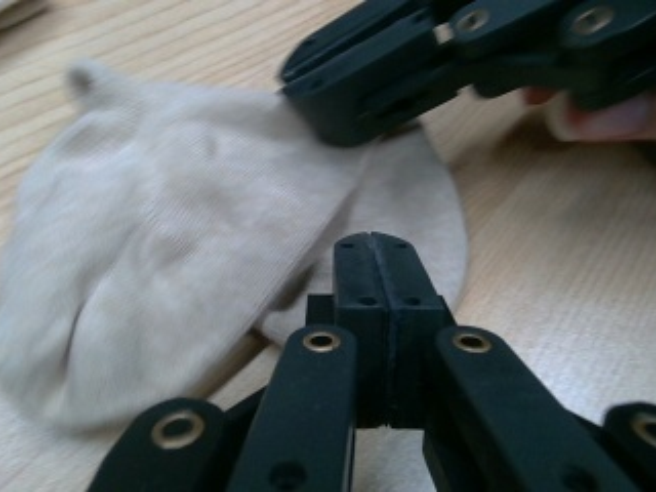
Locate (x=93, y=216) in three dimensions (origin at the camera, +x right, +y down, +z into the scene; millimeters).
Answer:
(-55, -7, 104)

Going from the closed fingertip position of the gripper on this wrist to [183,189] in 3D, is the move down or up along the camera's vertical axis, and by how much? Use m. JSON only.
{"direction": "up", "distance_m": 0.022}

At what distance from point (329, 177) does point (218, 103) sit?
4.1 centimetres

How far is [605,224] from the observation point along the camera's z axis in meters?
0.141

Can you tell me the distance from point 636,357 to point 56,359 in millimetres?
142

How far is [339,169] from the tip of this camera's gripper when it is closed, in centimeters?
2.9

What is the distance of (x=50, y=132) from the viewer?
0.129m

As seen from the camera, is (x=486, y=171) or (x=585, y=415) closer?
(x=585, y=415)

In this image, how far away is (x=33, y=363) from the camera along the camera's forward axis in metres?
0.090

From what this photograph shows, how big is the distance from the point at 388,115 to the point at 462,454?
0.260 feet

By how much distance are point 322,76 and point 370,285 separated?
56mm

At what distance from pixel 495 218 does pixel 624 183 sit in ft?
0.178

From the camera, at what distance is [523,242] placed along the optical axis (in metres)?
0.133

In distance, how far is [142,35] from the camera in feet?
0.513

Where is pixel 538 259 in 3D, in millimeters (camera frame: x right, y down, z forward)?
(62, 4, 130)

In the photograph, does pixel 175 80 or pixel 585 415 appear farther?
pixel 175 80

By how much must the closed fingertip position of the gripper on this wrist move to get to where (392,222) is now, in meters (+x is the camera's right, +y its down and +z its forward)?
(0.007, -0.014, 0.000)

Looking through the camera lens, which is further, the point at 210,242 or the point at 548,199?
the point at 548,199

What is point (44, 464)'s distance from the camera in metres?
0.088

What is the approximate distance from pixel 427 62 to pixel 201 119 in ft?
0.211

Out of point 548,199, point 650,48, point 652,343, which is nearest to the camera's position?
point 650,48

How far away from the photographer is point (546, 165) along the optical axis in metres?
0.151

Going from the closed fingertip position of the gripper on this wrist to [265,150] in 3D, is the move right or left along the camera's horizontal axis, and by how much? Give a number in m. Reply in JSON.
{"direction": "left", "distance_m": 0.027}

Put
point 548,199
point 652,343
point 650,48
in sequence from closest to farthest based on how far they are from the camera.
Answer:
point 650,48
point 652,343
point 548,199

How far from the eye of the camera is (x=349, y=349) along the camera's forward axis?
6.4cm

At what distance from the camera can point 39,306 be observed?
9.4cm

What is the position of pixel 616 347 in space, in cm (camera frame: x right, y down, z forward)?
(7.7, 2.7, 11.9)
